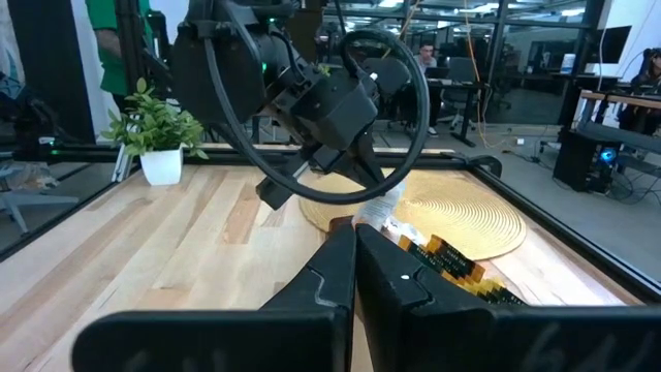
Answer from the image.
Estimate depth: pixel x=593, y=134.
From the lens, pixel x=593, y=134 is about 2.928 metres away.
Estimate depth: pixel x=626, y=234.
From the lens, pixel x=626, y=234 is about 2.251 metres away.
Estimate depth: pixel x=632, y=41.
From the lens, pixel x=632, y=41 is about 3.335 metres away.
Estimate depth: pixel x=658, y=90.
From the lens, pixel x=658, y=90 is about 2.799 metres away.
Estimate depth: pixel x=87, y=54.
From the lens, pixel x=87, y=54 is about 2.562 metres away.
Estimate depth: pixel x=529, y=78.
From the lens, pixel x=529, y=78 is about 3.991 metres away.
